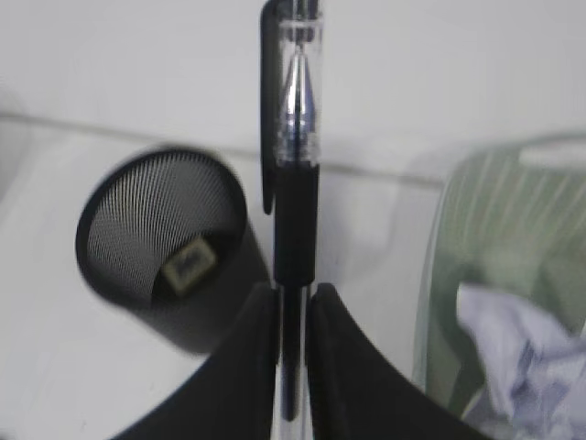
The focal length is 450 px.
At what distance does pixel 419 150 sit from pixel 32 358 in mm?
315

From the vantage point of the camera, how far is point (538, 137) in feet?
1.133

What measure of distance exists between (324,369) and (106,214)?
18.9 centimetres

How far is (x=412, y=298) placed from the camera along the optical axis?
0.299 m

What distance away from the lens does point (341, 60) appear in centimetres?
40.5

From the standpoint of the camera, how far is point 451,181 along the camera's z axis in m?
0.259

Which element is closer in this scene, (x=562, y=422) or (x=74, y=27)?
(x=562, y=422)

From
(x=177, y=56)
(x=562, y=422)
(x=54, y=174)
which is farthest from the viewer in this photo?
(x=177, y=56)

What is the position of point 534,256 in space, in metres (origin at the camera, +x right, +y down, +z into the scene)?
(0.154, 0.034, 0.291)

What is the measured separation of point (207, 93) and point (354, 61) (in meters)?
0.135

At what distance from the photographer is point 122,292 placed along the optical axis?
0.793 feet

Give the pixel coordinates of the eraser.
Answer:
[189, 263]

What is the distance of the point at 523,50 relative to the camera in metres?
0.389

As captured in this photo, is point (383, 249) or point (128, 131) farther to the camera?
point (128, 131)

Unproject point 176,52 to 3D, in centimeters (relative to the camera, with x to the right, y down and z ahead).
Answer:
(-11.3, -14.3, 43.3)

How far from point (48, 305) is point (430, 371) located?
0.265 metres

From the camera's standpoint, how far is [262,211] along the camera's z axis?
1.131 feet

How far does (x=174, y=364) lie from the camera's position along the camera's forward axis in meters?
0.294
